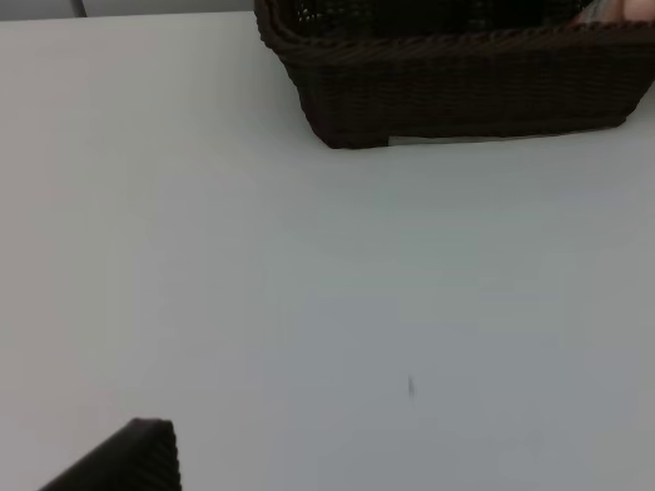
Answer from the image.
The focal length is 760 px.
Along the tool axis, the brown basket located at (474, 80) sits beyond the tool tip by 39 cm.
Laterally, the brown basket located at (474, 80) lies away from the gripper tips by 4 cm right.
